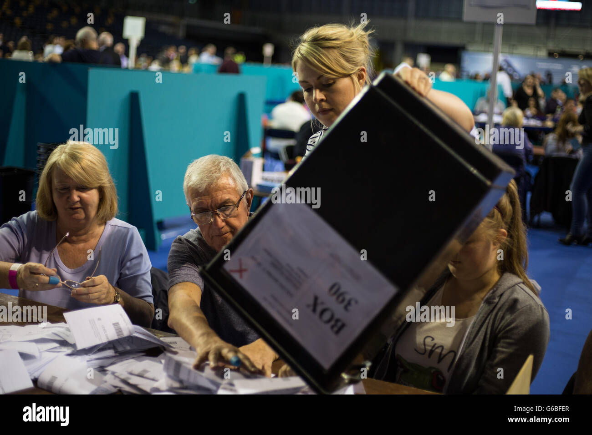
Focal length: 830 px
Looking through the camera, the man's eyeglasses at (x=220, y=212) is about 2.0 meters away.
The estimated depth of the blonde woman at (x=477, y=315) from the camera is 1.9 meters.
